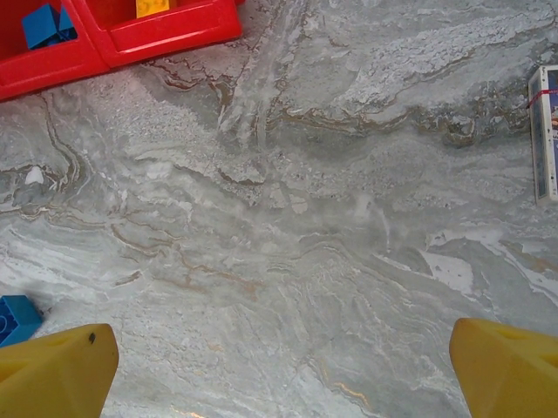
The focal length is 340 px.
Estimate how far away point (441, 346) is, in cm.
21.0
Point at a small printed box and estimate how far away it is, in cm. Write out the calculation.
Location: (543, 83)
Endpoints: (543, 66), (543, 203)
Size in pixels = 203 - 66 = 137 px
True size ≈ 8.8 cm
Distance = focal length × true size / size in pixels = 340 × 8.8 / 137 = 21.8 cm
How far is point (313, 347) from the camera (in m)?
0.23
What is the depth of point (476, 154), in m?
0.23
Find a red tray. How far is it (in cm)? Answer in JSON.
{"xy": [28, 70], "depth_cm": 29.6}
